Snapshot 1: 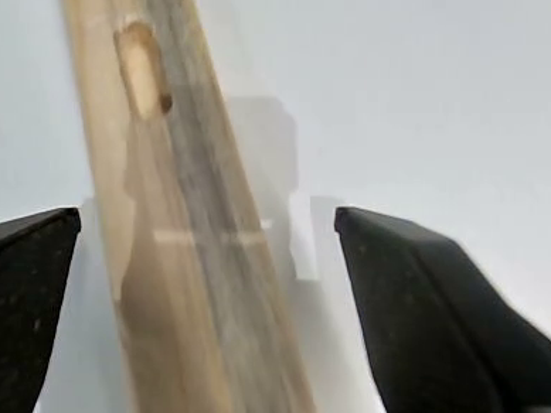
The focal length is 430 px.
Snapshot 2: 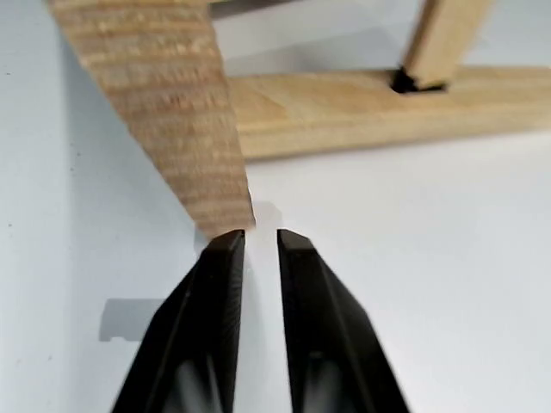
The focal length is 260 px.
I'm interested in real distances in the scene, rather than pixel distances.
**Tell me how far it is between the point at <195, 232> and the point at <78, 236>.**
5.5 centimeters

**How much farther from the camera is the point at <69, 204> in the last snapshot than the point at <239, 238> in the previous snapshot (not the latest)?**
3.0 centimeters

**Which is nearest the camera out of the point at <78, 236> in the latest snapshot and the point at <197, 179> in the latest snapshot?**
the point at <197, 179> in the latest snapshot

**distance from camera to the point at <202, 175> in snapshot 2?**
8.3 centimeters

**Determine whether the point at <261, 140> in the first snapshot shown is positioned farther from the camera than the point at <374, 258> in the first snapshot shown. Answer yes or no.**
yes

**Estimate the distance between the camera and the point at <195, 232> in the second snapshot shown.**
12.3 centimeters

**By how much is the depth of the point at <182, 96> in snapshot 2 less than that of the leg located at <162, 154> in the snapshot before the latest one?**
4.2 centimeters

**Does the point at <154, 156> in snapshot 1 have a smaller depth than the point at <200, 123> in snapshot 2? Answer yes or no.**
no

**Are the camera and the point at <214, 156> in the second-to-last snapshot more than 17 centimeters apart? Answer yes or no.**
no

